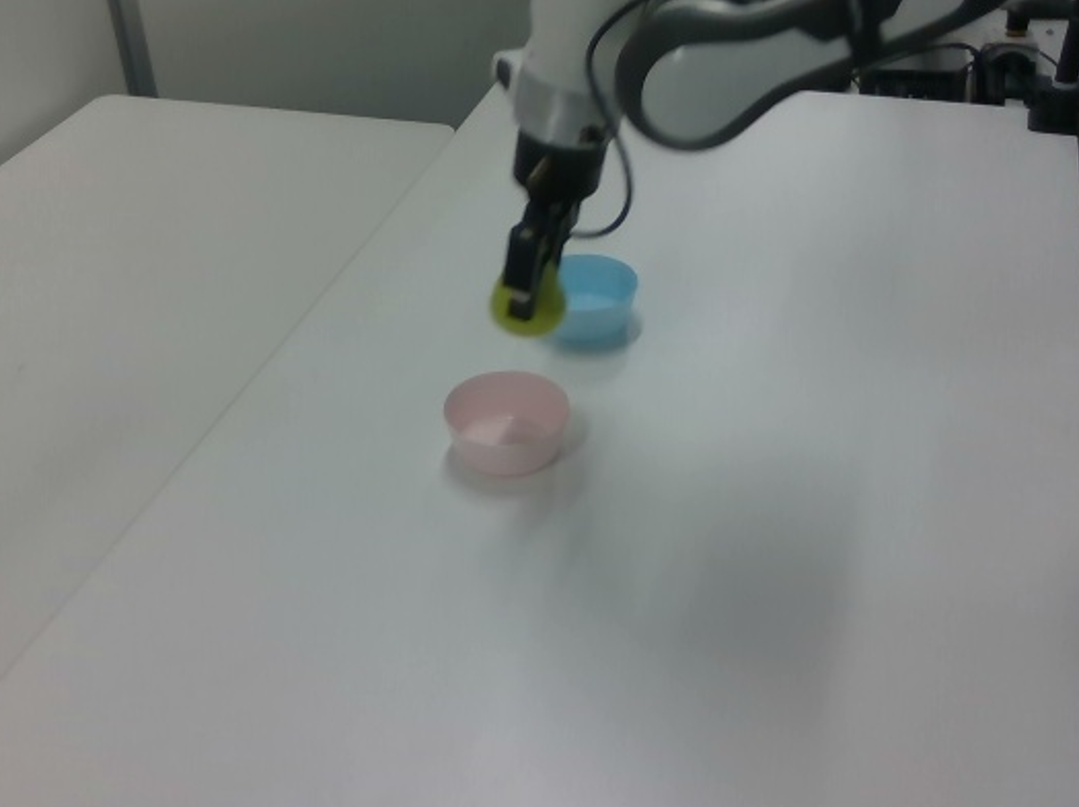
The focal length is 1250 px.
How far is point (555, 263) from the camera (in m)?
1.141
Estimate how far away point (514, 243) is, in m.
1.019
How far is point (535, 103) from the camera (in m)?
0.969
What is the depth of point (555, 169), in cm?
100.0
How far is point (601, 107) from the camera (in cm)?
96.0
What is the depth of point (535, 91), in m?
0.964
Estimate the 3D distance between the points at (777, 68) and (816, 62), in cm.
2.5
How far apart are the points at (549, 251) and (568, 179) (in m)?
0.071
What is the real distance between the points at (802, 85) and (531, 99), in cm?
22.1
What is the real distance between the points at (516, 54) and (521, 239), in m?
0.151
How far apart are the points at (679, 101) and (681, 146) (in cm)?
4.6
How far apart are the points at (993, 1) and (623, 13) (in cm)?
24.8
